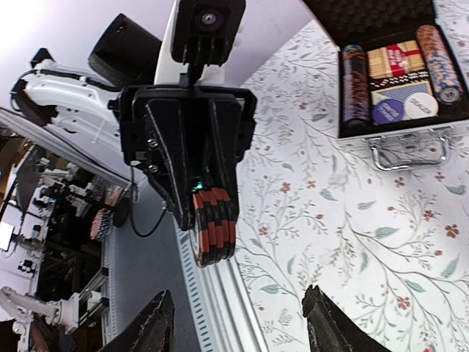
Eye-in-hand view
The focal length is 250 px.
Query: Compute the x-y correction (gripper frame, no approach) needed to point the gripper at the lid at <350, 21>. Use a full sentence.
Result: In gripper coordinates, pointing the fingers straight at the lid at <350, 21> calls for a shift of 192 millimetres right and 176 millimetres up.
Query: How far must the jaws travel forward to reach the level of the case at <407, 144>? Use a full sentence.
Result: Depth-wise, along the approach, the case at <407, 144> lies in front of the fingers by 203 millimetres.
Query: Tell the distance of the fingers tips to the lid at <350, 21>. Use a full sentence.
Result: From the end effector fingertips to the lid at <350, 21> it is 434 millimetres.
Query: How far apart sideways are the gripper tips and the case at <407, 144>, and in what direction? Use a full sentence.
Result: The off-center distance of the case at <407, 144> from the gripper centerline is 228 millimetres right.
